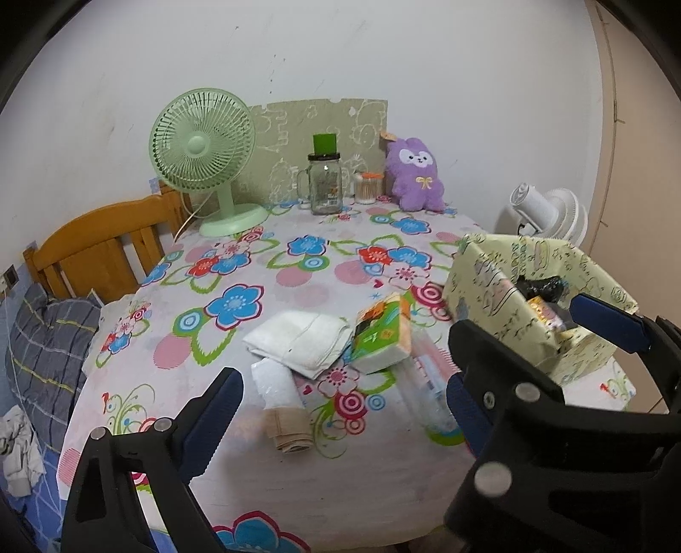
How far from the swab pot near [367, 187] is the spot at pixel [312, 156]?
The Euclidean distance from the spot at pixel [312, 156] to the swab pot near [367, 187] measures 6.7 inches.
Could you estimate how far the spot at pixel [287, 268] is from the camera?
The range from the camera to the spot at pixel [287, 268] is 15.6 inches.
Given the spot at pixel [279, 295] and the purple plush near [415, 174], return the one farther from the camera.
Between the spot at pixel [279, 295] and the purple plush near [415, 174], the more distant from the lens is the purple plush near [415, 174].
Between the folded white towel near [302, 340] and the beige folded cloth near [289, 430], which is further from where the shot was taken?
Given the beige folded cloth near [289, 430] and the folded white towel near [302, 340], the farther one from the lens is the folded white towel.
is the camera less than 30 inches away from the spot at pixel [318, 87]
yes
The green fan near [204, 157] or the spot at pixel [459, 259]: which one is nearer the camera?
Looking at the green fan near [204, 157] and the spot at pixel [459, 259], the camera sits closer to the spot at pixel [459, 259].
